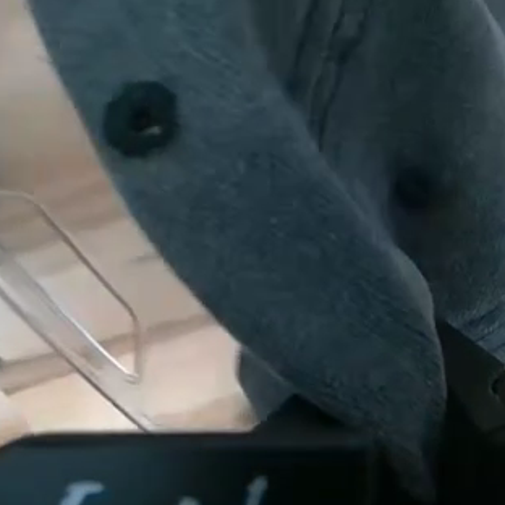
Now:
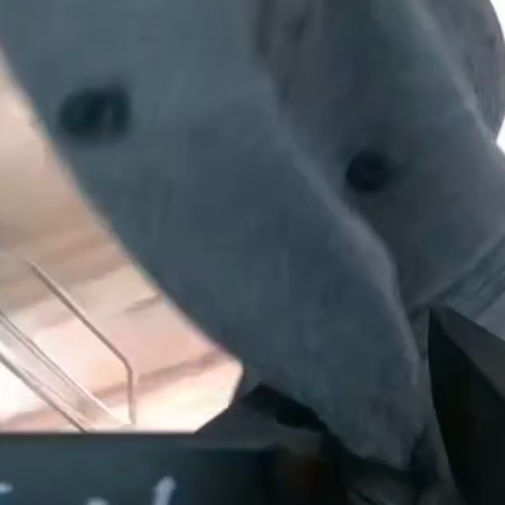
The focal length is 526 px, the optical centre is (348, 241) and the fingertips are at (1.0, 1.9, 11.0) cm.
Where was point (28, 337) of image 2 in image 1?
[36, 281]
